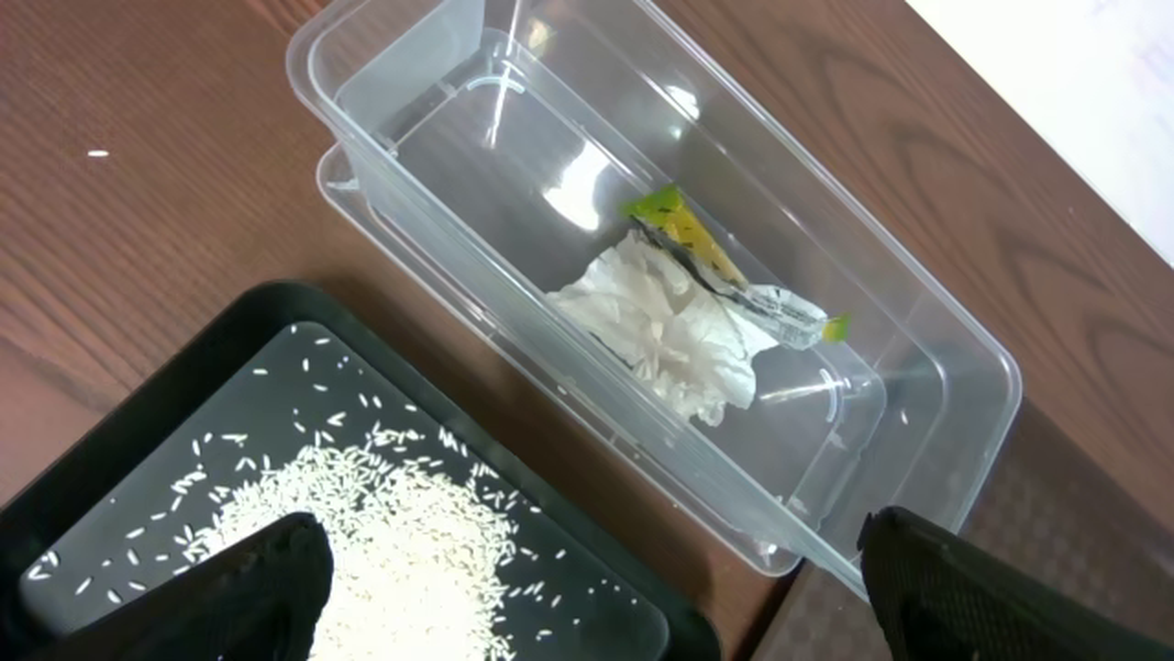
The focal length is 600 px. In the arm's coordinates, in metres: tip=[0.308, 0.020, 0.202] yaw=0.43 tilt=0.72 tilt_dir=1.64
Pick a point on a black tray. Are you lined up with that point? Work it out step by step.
Black tray: pixel (96, 496)
Going straight down, the gripper lands at: (460, 484)
Offset right in the picture ≈ -0.152 m
Offset up in the picture ≈ -0.005 m
Picture right, in the arm's axes = (cos(yaw), sin(yaw)) = (cos(0.43), sin(0.43)) = (0.909, 0.417)
Picture up, in the arm's axes = (-sin(yaw), cos(yaw)) = (-0.417, 0.909)
Move = offset right · picture right + offset up · picture up = -0.152 · (0.909, 0.417) + (-0.005) · (-0.417, 0.909) = (-0.136, -0.068) m
New position = tip + move = (0.308, 0.020) + (-0.136, -0.068) = (0.172, -0.048) m
Length of the move = √((-0.136)² + (-0.068)²) = 0.152 m
Lined up (within 0.02 m)? 0.152 ≥ 0.02, so no
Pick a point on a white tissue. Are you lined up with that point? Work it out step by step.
White tissue: pixel (674, 331)
Going straight down, the gripper lands at: (460, 484)
Offset right in the picture ≈ 0.097 m
Offset up in the picture ≈ 0.074 m
Picture right, in the arm's axes = (cos(yaw), sin(yaw)) = (cos(0.43), sin(0.43)) = (0.909, 0.417)
Picture up, in the arm's axes = (-sin(yaw), cos(yaw)) = (-0.417, 0.909)
Move = offset right · picture right + offset up · picture up = 0.097 · (0.909, 0.417) + 0.074 · (-0.417, 0.909) = (0.057, 0.108) m
New position = tip + move = (0.308, 0.020) + (0.057, 0.108) = (0.365, 0.128) m
Length of the move = √(0.057² + 0.108²) = 0.122 m
Lined up (within 0.02 m)? 0.122 ≥ 0.02, so no
